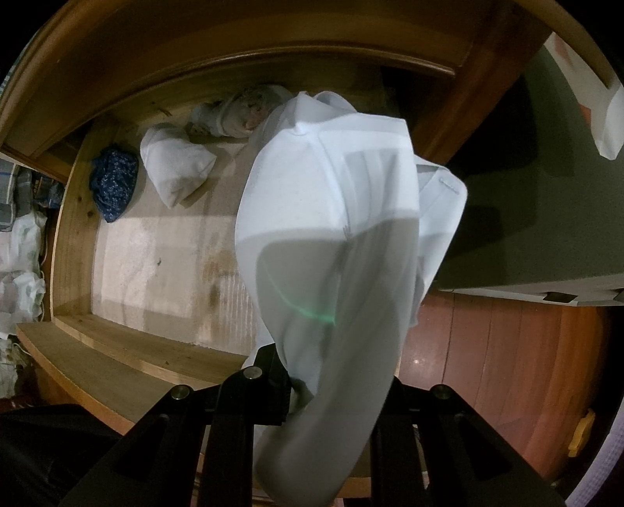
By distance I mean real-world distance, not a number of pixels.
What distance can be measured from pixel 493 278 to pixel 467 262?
2.28 inches

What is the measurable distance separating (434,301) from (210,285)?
0.491 meters

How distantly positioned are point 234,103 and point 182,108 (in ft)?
0.343

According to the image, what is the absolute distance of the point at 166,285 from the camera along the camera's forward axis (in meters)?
0.208

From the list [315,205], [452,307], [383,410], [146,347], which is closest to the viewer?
[383,410]

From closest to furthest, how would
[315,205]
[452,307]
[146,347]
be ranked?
[315,205] → [146,347] → [452,307]

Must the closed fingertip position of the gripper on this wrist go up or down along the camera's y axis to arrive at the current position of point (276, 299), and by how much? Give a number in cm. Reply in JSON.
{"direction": "up", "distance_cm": 2.3}

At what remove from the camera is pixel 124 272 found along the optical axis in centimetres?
21.2

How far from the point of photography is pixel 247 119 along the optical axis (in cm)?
18.3

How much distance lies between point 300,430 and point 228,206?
0.654 feet

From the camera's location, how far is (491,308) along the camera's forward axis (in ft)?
1.668

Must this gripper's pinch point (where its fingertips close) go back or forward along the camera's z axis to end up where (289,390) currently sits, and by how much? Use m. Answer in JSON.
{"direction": "back", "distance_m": 0.049}

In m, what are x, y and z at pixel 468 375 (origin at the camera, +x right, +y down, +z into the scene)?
(0.428, 0.298, 0.498)

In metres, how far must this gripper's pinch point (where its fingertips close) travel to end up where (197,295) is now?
0.131

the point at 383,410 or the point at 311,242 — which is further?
the point at 311,242

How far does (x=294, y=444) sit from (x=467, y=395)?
691 millimetres

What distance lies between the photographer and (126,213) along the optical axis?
0.727ft

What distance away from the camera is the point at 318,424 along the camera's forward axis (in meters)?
0.063

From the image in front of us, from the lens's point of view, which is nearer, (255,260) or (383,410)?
(383,410)

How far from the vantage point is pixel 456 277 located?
303mm

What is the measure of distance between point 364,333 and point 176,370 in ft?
0.478

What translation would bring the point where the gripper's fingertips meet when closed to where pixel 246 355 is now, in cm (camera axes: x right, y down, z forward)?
(-5.7, 4.3, 6.6)

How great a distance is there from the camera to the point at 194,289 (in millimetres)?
207

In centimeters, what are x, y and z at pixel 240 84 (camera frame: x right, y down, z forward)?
(-7.5, -19.6, 19.8)

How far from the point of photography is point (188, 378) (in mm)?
139

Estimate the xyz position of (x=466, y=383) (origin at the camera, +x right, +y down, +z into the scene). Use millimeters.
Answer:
(427, 323, 496)

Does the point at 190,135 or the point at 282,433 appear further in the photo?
the point at 190,135
